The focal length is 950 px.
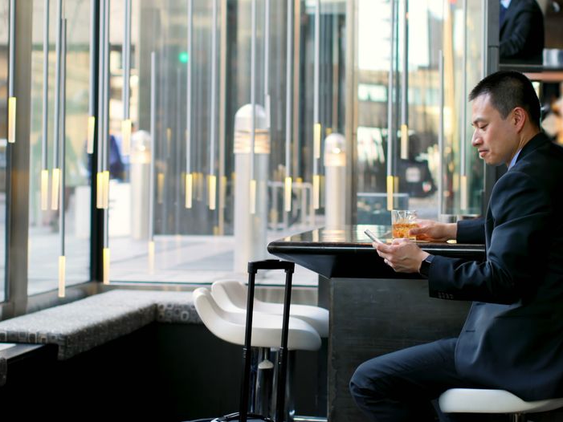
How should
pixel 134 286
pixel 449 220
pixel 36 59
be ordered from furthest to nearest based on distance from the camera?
pixel 134 286
pixel 36 59
pixel 449 220

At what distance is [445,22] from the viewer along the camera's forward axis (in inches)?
192

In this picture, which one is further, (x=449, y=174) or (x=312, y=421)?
(x=449, y=174)

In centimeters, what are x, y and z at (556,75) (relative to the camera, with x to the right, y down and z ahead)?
(145, -72, 499)

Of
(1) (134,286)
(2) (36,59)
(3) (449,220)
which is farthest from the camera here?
(1) (134,286)

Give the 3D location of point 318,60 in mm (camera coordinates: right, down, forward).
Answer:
(191, -777, 4904)

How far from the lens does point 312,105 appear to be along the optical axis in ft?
16.1

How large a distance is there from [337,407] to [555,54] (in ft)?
8.98

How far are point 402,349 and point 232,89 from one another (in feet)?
8.09

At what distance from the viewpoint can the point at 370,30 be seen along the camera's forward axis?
488cm

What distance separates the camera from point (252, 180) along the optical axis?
4.92 m

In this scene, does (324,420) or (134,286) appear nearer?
(324,420)

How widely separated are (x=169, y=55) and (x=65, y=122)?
26.3 inches

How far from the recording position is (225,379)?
15.5 feet

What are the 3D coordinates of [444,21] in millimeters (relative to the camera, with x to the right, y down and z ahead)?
(839, -977, 4884)

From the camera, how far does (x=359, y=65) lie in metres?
4.89

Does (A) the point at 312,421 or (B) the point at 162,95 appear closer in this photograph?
(A) the point at 312,421

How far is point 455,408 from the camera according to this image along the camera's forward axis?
247cm

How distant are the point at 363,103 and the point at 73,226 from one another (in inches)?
64.1

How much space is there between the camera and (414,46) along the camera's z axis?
4.89 metres

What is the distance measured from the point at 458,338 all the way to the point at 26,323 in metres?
2.04

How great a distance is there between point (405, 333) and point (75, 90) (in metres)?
2.65

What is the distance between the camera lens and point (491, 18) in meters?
4.72
